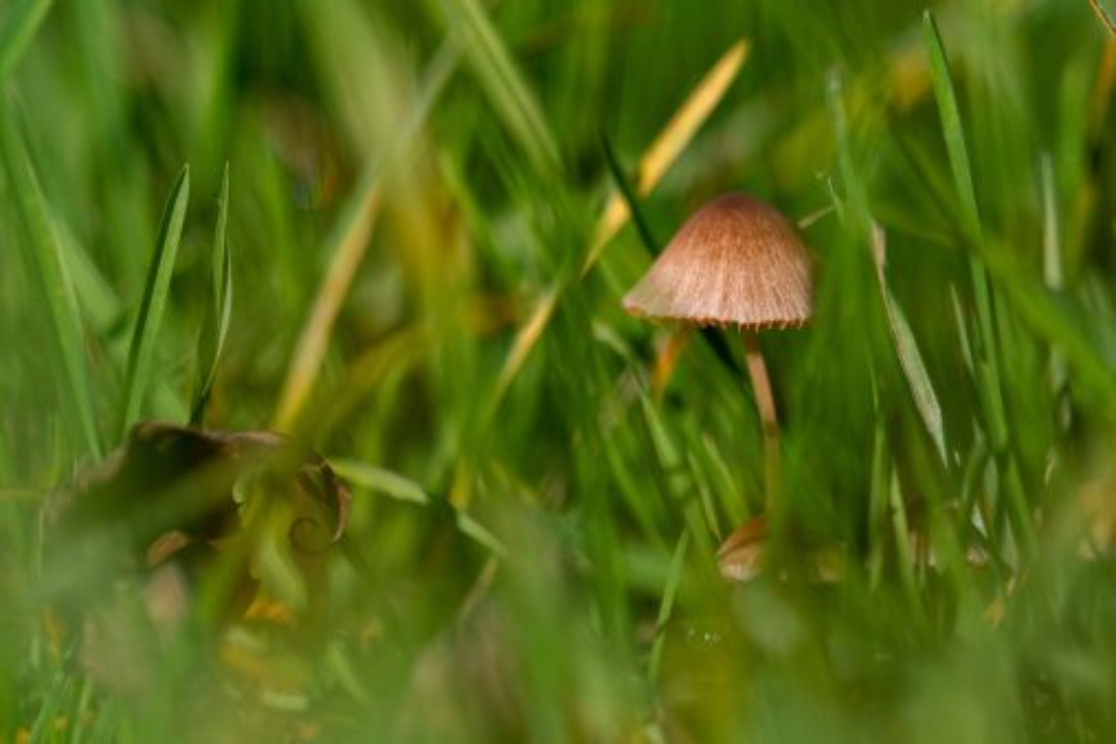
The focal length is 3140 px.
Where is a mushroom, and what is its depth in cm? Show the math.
Location: (734, 288)
Endpoints: (712, 200), (774, 499)
Apparent span = √((774 − 712)² + (499 − 200)²) = 305 px
Physical span ≈ 3.2 cm
Depth = focal length × physical span ÷ apparent span = 3140 × 3.2 ÷ 305 = 32.9 cm
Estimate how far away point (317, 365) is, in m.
0.36
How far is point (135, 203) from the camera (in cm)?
37.0
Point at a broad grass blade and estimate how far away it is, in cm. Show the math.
Location: (154, 301)
Endpoints: (121, 437), (185, 165)
Apparent span = √((185 − 121)² + (437 − 165)²) = 279 px
Physical span ≈ 2.8 cm
Depth = focal length × physical span ÷ apparent span = 3140 × 2.8 ÷ 279 = 31.5 cm
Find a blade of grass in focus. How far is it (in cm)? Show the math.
Location: (972, 231)
Endpoints: (928, 12), (1002, 451)
Apparent span = √((1002 − 928)² + (451 − 12)²) = 445 px
Physical span ≈ 4.6 cm
Depth = focal length × physical span ÷ apparent span = 3140 × 4.6 ÷ 445 = 32.5 cm
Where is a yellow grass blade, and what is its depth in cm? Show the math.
Location: (671, 143)
Endpoints: (583, 275), (745, 40)
Apparent span = √((745 − 583)² + (275 − 40)²) = 285 px
Physical span ≈ 3.4 cm
Depth = focal length × physical span ÷ apparent span = 3140 × 3.4 ÷ 285 = 37.5 cm
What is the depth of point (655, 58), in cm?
40.5
